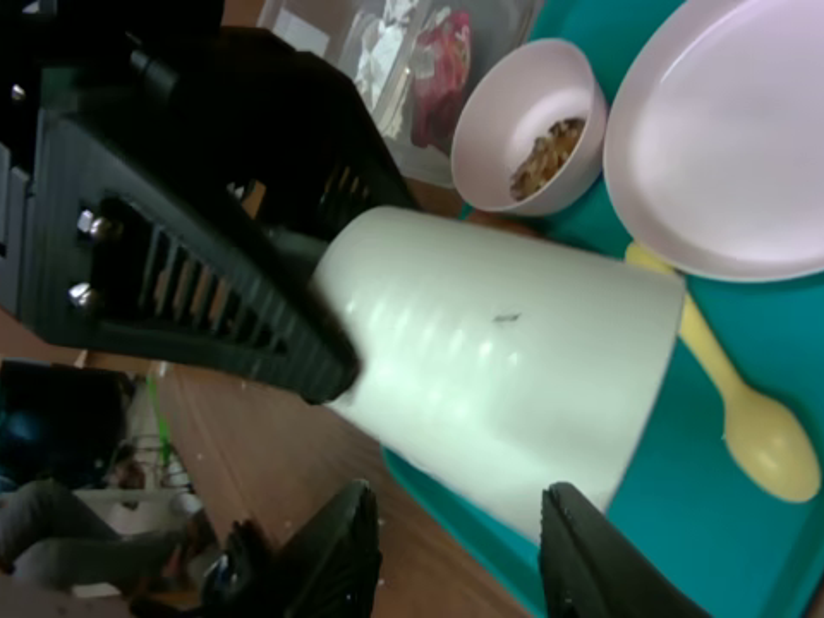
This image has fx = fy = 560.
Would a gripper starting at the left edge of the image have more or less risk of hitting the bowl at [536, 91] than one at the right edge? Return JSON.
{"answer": "less"}

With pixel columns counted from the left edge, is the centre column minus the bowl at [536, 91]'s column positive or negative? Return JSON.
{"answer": "negative"}

